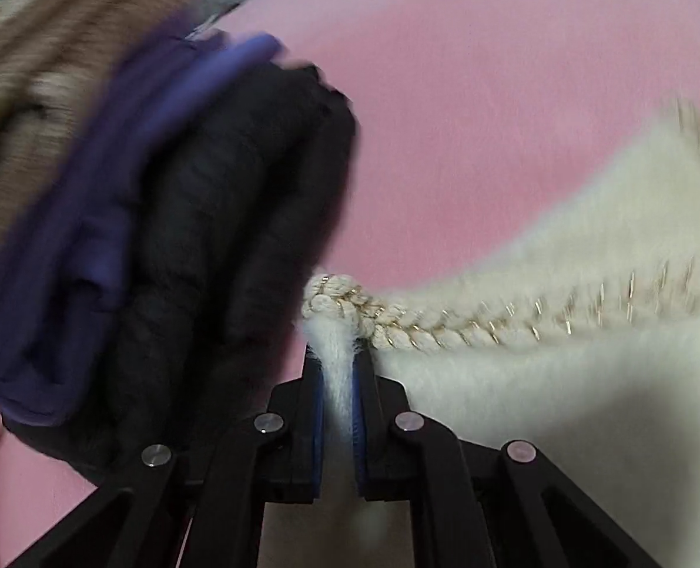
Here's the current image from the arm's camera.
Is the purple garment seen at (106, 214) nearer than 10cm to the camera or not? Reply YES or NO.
NO
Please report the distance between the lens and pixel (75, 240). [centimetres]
Roughly 11.7cm from the viewpoint.
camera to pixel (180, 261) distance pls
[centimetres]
Depth: 13.9cm.
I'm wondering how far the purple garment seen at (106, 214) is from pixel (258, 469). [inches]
I get 5.0in.
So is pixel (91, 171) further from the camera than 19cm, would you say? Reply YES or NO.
NO
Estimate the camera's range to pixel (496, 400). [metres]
Close to 0.100m.
